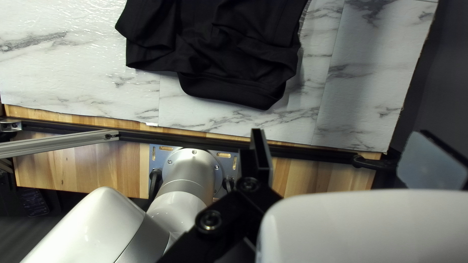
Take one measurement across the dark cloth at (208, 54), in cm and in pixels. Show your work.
Actual size ≈ 29.3 cm
Edge pixels: (126, 54), (297, 54)
Size in pixels = 297 − 126 = 171 px
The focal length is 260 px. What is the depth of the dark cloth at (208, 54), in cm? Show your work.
Depth = focal length × actual size ÷ size in pixels = 260 × 29.3 ÷ 171 = 44.5 cm
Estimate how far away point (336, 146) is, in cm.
51.7
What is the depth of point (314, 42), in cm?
45.7
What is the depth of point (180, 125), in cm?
50.9
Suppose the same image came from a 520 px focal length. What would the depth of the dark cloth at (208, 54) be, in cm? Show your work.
Depth = focal length × actual size ÷ size in pixels = 520 × 29.3 ÷ 171 = 89.1 cm
